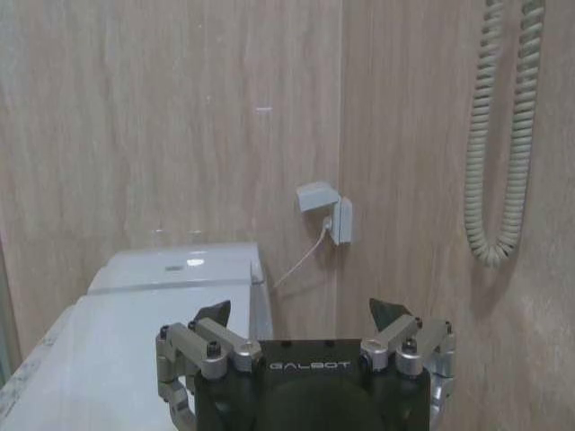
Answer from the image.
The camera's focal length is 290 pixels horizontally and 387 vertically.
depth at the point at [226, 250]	809 mm
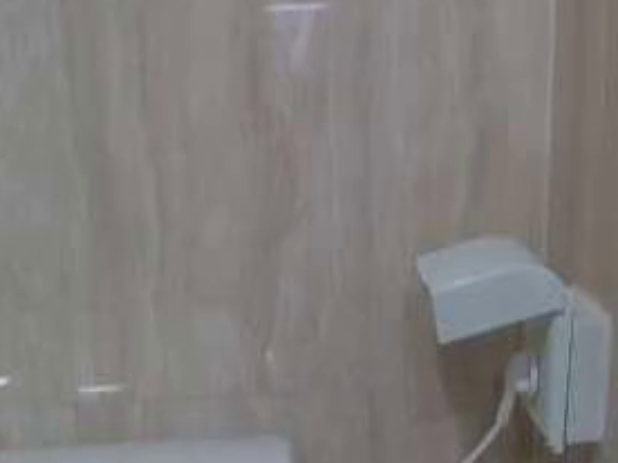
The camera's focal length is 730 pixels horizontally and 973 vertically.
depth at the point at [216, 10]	701 mm
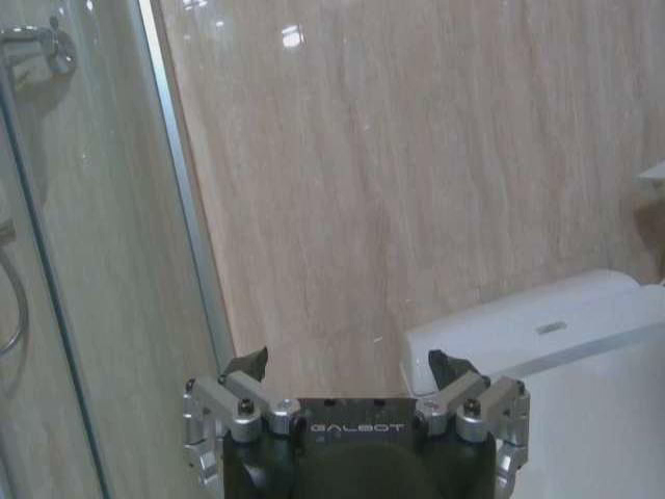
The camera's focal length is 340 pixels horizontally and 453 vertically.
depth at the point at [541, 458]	398 mm
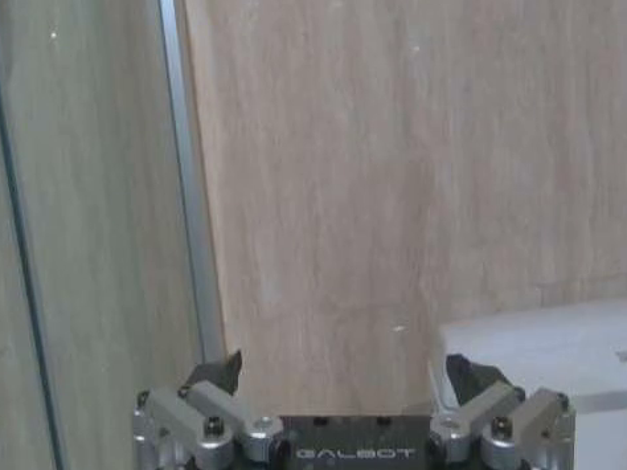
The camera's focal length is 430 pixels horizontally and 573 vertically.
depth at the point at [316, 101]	747 mm
